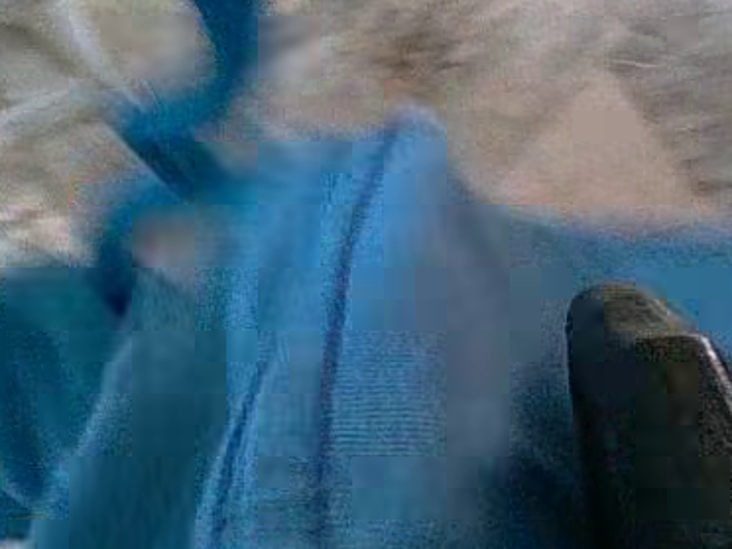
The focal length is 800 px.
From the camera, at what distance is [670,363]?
6.8cm

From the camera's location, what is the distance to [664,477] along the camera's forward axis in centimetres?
6.1

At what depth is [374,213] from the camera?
105 mm

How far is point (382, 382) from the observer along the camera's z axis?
3.33 inches

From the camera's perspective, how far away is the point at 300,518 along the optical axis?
2.88 inches

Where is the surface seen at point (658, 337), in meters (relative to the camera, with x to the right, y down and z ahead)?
(0.027, 0.006, 0.072)

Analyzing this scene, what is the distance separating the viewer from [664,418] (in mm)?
64

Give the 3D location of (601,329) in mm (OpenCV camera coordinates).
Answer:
(23, 6, 76)

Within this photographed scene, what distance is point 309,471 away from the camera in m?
0.077

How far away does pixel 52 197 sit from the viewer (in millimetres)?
1067

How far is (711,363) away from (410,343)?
1.31 inches

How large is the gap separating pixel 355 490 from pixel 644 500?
0.028 meters

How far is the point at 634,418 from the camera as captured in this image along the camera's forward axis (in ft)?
0.216

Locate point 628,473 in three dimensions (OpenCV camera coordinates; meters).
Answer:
(0.021, 0.016, 0.063)
